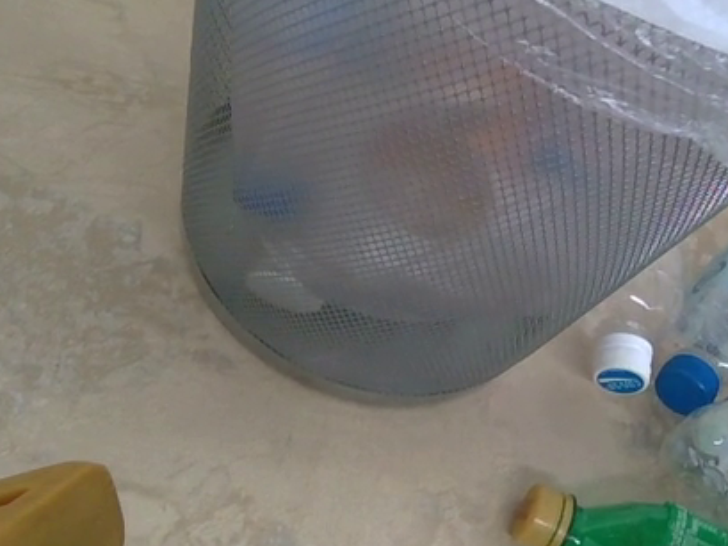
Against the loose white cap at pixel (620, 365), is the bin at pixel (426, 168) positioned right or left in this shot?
left
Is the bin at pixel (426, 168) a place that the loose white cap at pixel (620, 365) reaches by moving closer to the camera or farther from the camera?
closer
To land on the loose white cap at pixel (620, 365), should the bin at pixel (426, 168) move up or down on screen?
down
